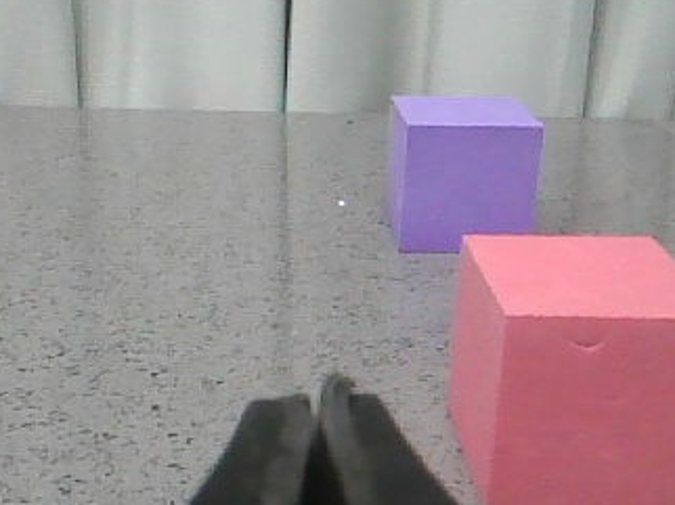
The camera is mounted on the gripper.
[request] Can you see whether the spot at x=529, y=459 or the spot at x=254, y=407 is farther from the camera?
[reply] The spot at x=529, y=459
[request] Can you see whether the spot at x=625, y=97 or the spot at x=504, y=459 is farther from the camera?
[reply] The spot at x=625, y=97
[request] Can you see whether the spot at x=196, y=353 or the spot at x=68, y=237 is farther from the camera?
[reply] The spot at x=68, y=237
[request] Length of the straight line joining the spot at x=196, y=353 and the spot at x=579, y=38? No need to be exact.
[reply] Around 444mm
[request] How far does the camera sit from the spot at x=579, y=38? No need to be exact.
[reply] Around 709mm
